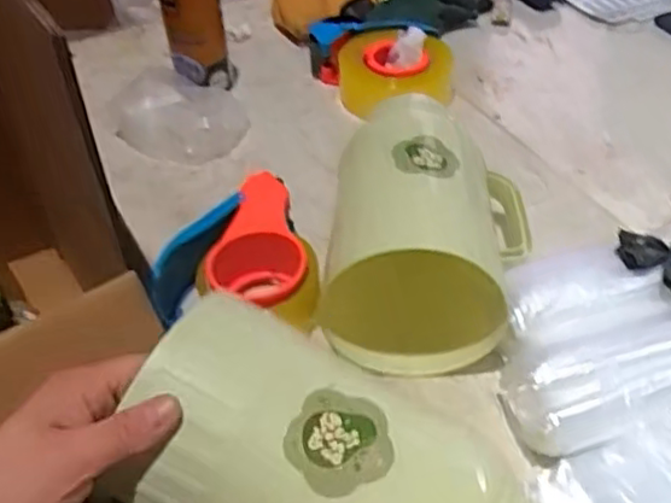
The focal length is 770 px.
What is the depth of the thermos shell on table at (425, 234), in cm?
65.9
